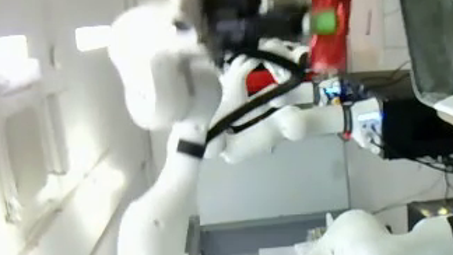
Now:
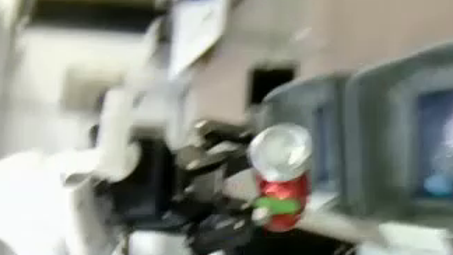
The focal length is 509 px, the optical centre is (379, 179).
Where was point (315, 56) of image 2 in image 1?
out of view
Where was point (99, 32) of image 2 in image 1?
out of view
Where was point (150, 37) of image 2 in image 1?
out of view
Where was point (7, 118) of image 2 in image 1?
[138, 1]
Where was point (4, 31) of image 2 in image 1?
out of view
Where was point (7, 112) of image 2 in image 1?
out of view
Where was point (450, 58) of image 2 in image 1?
out of view
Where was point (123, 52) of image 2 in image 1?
out of view
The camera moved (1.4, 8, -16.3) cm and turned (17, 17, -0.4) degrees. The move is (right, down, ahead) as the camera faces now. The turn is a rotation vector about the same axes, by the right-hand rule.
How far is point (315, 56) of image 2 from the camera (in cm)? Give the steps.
In image 1: out of view, so can't triangulate
Depth: about 111.1 cm
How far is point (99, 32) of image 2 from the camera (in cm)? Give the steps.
In image 1: out of view, so can't triangulate
Depth: about 517.3 cm
